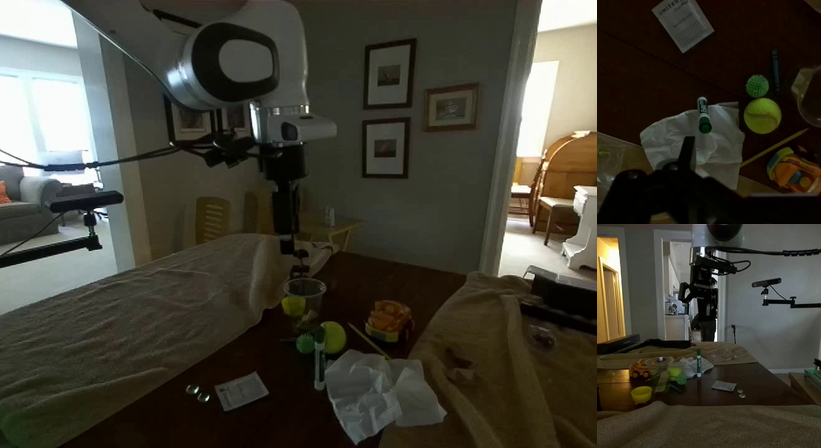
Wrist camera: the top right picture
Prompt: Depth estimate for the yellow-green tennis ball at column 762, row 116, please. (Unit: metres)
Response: 0.377 metres

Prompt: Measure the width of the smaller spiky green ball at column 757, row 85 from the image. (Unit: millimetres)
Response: 40 millimetres

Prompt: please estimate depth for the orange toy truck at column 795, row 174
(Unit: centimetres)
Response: 43.2 centimetres

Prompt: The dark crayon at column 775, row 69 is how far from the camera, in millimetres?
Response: 402 millimetres

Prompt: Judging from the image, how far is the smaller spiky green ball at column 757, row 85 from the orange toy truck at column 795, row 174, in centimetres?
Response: 18.5 centimetres

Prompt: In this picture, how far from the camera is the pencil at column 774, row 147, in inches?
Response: 18.4 inches

